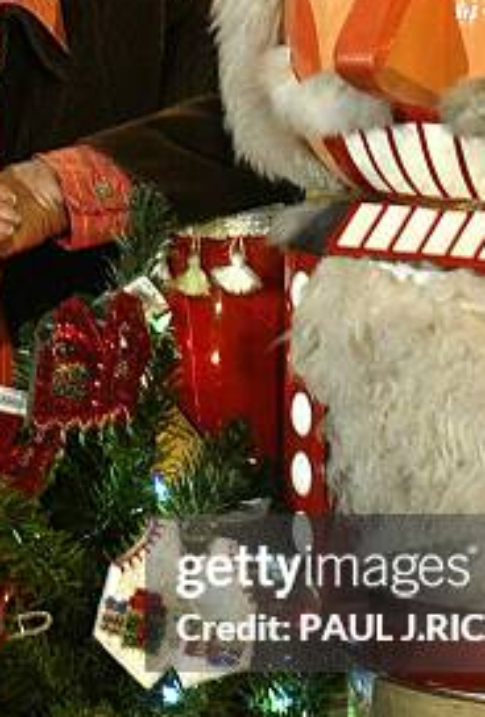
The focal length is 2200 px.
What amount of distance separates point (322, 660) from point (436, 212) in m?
0.32

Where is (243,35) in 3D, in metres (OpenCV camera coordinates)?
(0.00, -0.21, 1.39)

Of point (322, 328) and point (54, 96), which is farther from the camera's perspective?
point (54, 96)

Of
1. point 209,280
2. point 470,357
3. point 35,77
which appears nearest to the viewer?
point 470,357

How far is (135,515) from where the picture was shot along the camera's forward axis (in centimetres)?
146

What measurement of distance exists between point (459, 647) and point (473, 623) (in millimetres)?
18

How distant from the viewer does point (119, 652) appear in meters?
1.40

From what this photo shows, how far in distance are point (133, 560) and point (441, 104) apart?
14.7 inches

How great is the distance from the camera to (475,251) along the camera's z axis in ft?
4.09

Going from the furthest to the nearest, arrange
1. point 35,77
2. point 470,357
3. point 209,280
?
1. point 35,77
2. point 209,280
3. point 470,357

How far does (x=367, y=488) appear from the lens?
128cm

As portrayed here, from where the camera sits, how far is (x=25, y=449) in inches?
56.8

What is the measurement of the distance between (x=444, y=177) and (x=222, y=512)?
280 mm

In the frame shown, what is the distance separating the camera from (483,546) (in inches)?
49.4

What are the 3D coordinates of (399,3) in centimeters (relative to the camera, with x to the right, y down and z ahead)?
(9, -20, 122)

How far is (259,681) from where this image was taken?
148 cm

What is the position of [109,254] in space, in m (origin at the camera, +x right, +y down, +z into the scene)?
(-0.10, -0.08, 1.70)

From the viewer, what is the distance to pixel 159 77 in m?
1.79

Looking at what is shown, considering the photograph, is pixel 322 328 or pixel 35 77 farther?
pixel 35 77

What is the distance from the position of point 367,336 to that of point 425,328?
41mm

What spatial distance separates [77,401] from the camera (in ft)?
4.65

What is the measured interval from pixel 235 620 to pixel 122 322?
206 millimetres
